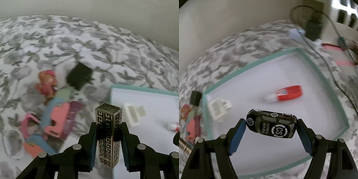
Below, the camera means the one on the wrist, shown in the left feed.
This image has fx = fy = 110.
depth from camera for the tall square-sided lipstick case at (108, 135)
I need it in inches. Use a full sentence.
The tall square-sided lipstick case at (108, 135) has a depth from the camera of 4.1 inches.
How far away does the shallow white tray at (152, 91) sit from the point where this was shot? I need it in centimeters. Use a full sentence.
The depth of the shallow white tray at (152, 91) is 24.6 centimeters.
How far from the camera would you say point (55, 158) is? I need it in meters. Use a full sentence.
Point (55, 158) is at a depth of 0.071 meters.
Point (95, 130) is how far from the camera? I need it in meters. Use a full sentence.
From the lens, point (95, 130) is about 0.102 meters away.
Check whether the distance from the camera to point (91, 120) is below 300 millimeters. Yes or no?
Yes.
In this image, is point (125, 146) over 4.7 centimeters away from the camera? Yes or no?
Yes.
